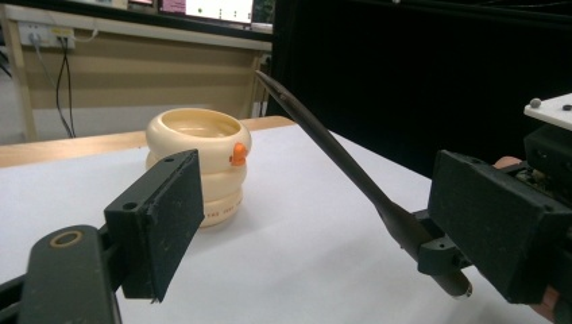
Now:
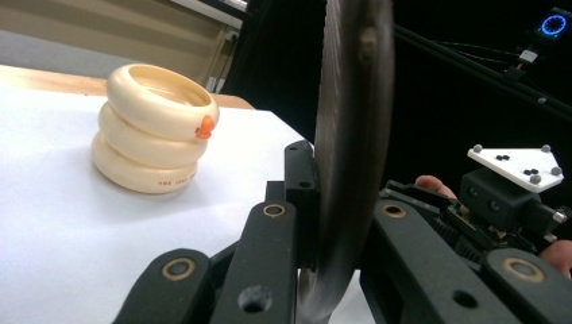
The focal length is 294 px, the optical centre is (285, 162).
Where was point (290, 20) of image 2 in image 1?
[317, 29]
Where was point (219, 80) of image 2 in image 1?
[262, 103]
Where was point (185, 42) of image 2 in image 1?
[225, 77]
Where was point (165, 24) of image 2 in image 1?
[204, 66]
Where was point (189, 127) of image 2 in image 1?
[222, 157]
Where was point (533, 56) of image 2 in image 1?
out of view
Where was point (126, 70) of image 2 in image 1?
[159, 119]
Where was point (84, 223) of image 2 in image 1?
hidden
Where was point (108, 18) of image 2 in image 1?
[156, 74]
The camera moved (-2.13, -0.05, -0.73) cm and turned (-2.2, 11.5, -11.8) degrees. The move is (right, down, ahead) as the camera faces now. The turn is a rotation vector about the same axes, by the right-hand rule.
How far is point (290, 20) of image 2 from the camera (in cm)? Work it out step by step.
Same point in image 1: (317, 29)
Lens distortion: small
Without the rotation = (317, 29) rotated by (2.2, -11.5, 11.8) degrees = (286, 20)
Parallax in x = 286 − 290 = -4 px, too small to triangulate
Estimated depth ≈ 143.9 cm
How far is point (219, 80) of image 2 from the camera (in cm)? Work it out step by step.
Same point in image 1: (262, 103)
Lens distortion: small
Without the rotation = (262, 103) rotated by (2.2, -11.5, 11.8) degrees = (215, 79)
Parallax in x = 215 − 219 = -4 px, too small to triangulate
Estimated depth ≈ 200.9 cm
